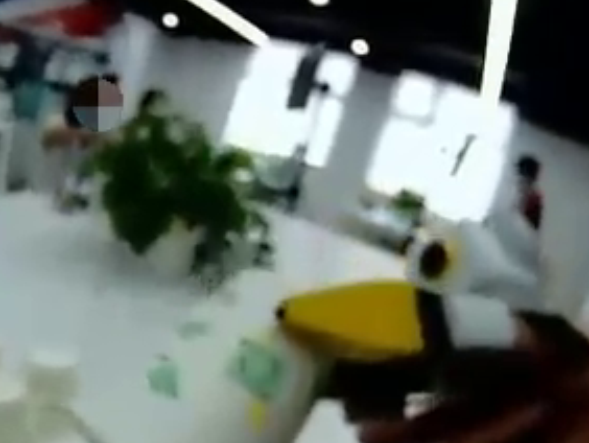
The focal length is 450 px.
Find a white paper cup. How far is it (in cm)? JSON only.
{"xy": [211, 425], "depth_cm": 11.6}
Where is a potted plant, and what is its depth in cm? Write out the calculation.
Location: (178, 205)
Edges: (111, 226), (252, 162)
Apparent span = sqrt((252 - 111)^2 + (226 - 162)^2) = 155 px
Actual span ≈ 29.9 cm
Distance from the camera = focal length * actual span / apparent span = 450 * 29.9 / 155 = 86.8 cm
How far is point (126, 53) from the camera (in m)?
5.491
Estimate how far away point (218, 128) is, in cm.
557.2
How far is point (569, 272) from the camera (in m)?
4.442
